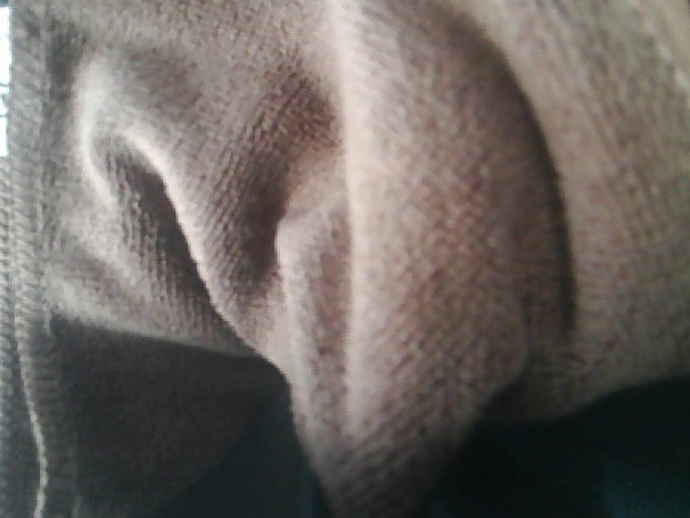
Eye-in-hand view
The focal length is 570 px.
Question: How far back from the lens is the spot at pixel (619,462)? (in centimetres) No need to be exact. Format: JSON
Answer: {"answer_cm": 9}

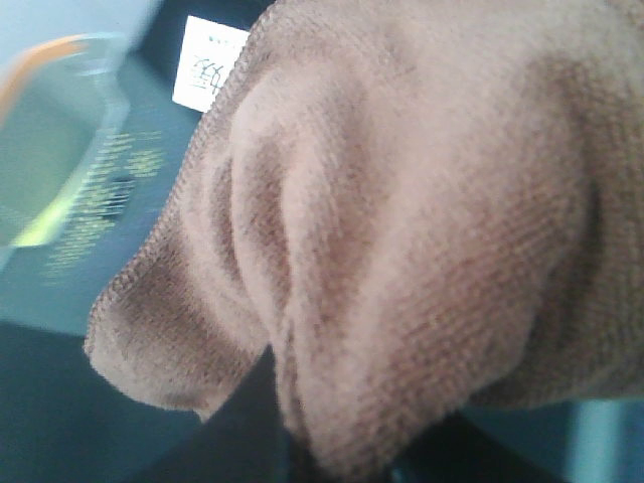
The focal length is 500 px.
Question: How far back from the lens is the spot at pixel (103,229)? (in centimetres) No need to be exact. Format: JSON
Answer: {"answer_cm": 65}

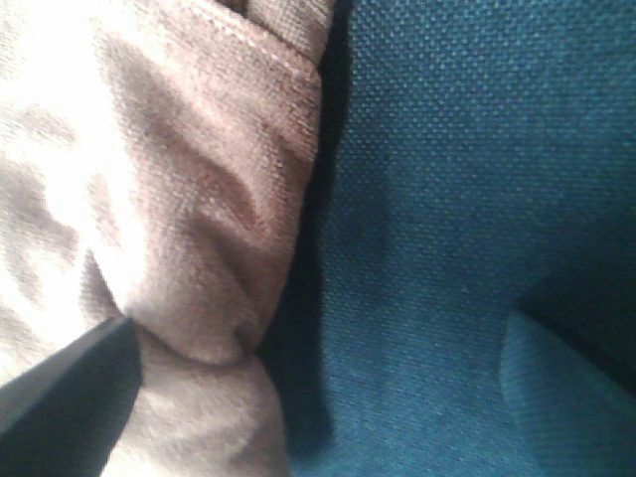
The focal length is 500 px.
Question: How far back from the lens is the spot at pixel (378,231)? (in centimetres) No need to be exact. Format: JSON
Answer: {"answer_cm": 13}

